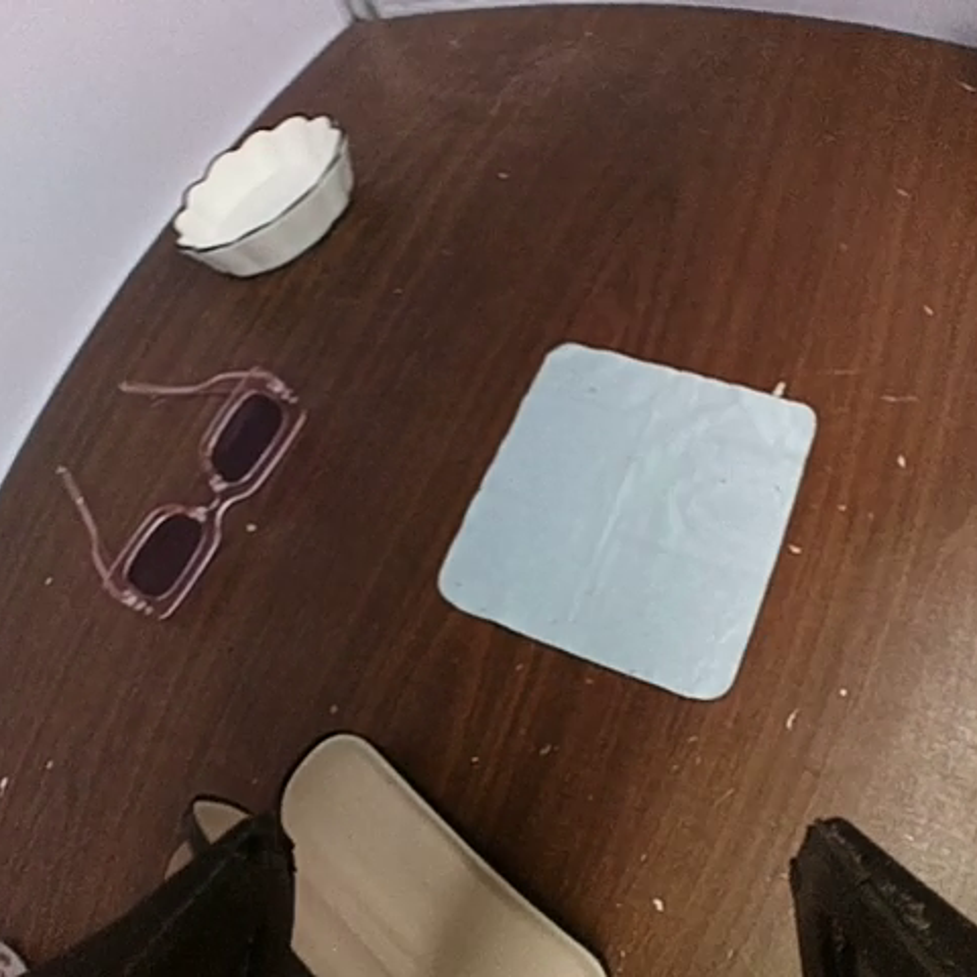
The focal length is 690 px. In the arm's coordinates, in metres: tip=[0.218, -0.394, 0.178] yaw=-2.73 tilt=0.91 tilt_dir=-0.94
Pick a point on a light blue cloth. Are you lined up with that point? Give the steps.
Light blue cloth: pixel (621, 534)
Spot straight below the gripper: (659, 837)
Error right in the image ≈ -0.010 m
Error up in the image ≈ 0.124 m
Image right, in the arm's axes = (cos(yaw), sin(yaw)) = (cos(-2.73), sin(-2.73)) = (-0.916, -0.400)
Image up, in the arm's axes = (-sin(yaw), cos(yaw)) = (0.400, -0.916)
Move = error right · image right + error up · image up = -0.010 · (-0.916, -0.400) + 0.124 · (0.400, -0.916) = (0.059, -0.110) m
Goal = tip + move = (0.218, -0.394) + (0.059, -0.110) = (0.277, -0.504) m
Distance to move = √(0.059² + (-0.110)²) = 0.125 m
Lined up (within 0.02 m)? 0.125 ≥ 0.02, so no
